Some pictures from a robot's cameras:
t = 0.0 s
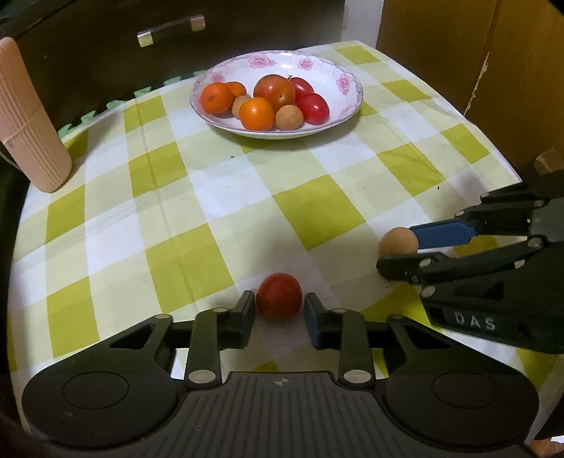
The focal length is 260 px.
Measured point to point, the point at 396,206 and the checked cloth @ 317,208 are 0.070 metres apart.
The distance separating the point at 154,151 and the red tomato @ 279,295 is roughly 0.204 metres.
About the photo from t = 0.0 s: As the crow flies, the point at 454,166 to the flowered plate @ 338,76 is 0.171 metres.
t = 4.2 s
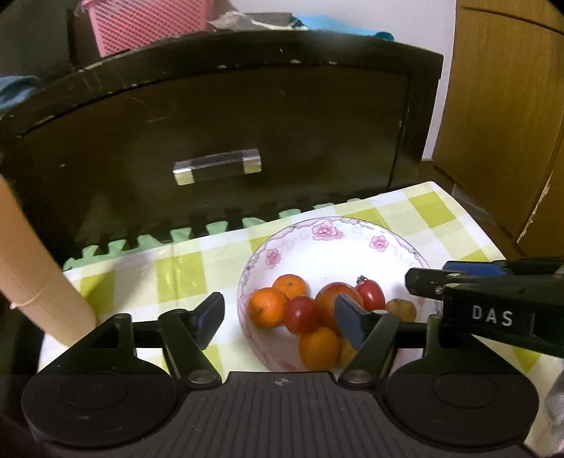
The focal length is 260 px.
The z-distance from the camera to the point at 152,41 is 0.320 metres.
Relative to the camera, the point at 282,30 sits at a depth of 0.187 metres.
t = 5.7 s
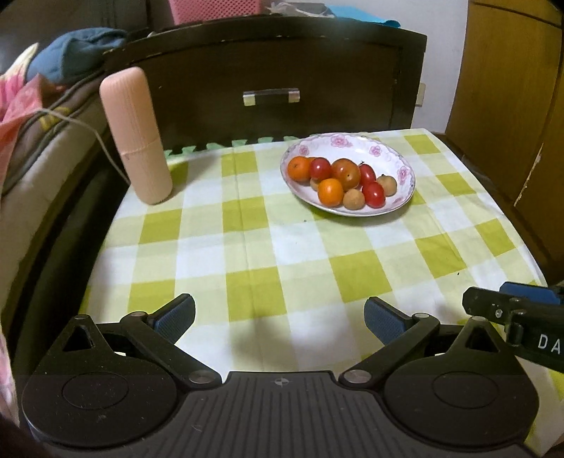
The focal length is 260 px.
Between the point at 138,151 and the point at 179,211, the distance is 0.102 metres.
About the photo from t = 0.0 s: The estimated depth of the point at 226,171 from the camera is 0.229 metres.
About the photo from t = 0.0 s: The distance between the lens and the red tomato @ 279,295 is 0.144 metres.
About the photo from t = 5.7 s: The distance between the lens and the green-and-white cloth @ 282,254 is 0.293 metres.
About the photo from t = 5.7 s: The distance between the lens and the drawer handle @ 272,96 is 0.380 metres.
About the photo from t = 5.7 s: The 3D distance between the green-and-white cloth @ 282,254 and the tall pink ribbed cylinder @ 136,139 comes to 0.223 metres.
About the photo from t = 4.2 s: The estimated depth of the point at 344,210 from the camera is 0.331 metres.
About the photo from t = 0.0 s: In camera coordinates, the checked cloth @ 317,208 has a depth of 0.211 metres.
